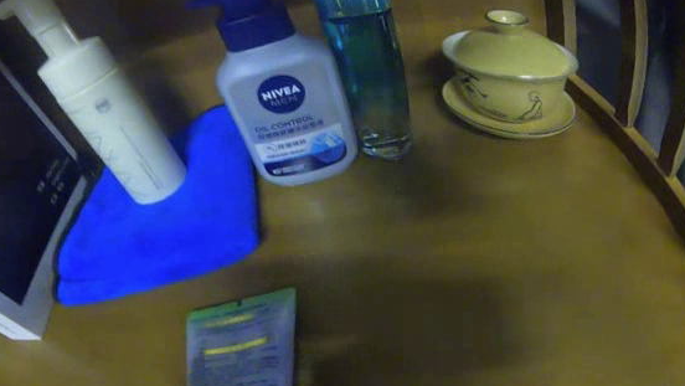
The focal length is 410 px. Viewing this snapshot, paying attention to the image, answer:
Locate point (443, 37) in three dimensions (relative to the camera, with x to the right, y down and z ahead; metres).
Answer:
(0.082, -0.134, 0.280)

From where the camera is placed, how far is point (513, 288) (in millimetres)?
174

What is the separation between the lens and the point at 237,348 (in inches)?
5.92

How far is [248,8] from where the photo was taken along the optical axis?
0.168 metres

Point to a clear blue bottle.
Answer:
(364, 52)

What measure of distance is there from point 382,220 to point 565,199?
109 mm

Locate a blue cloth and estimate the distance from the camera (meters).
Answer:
[163,225], 0.212 meters

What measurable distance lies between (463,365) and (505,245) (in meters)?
0.073

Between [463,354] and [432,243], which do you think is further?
[432,243]

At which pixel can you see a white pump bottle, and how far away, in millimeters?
[281,102], 200 millimeters

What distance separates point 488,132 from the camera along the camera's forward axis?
26.0 cm

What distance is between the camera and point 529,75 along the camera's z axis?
20.5 cm

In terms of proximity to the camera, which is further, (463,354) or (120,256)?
(120,256)

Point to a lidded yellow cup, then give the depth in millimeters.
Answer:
[508,73], 210 millimeters

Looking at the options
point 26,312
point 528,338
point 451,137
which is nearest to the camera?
point 528,338

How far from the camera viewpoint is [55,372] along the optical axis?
16.7 cm

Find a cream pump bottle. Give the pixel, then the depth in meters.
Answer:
[101,108], 0.192 meters

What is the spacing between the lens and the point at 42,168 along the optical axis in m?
0.228

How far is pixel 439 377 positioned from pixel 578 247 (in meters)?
0.105

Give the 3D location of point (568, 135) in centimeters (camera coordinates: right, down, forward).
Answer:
(15.8, -5.1, 24.6)

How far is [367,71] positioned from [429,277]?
0.395 ft

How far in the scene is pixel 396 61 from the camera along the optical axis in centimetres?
20.7

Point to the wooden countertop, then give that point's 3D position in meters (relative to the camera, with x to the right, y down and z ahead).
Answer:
[523,344], at (0.082, 0.068, 0.152)
